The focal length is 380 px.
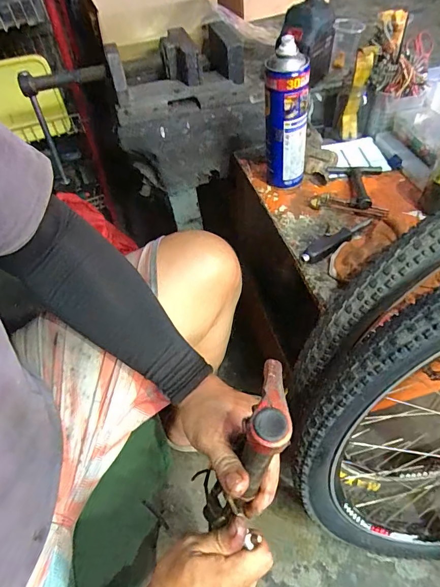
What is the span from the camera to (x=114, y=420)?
1.555 feet

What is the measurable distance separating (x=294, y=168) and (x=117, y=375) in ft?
1.441

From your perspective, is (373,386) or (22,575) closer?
(22,575)

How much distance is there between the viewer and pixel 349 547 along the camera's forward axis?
740mm

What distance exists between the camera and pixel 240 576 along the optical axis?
34.9cm

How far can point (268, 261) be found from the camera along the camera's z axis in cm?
93.0

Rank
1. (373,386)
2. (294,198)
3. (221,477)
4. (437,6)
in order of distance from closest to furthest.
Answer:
(221,477) < (373,386) < (294,198) < (437,6)

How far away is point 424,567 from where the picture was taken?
2.318 ft

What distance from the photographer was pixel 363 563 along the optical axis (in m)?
0.722

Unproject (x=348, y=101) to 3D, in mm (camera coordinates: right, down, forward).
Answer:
(244, -362, 725)

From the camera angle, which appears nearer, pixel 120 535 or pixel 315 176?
pixel 120 535

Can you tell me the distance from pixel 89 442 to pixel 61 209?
0.874 feet

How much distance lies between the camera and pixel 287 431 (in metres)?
0.296

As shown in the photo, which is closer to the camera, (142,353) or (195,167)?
(142,353)

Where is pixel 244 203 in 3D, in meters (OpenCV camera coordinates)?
(0.056, -0.204, 0.870)

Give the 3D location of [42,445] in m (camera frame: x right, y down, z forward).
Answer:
(-0.170, 0.146, 0.368)

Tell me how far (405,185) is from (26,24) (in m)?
0.908

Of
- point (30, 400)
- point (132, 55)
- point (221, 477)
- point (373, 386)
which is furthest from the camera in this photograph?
point (132, 55)

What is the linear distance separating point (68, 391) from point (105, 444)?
0.083 metres

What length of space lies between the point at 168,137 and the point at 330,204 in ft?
1.105

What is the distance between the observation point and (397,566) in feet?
2.343

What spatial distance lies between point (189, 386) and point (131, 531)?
250 mm

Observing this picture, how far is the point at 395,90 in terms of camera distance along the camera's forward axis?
2.255ft
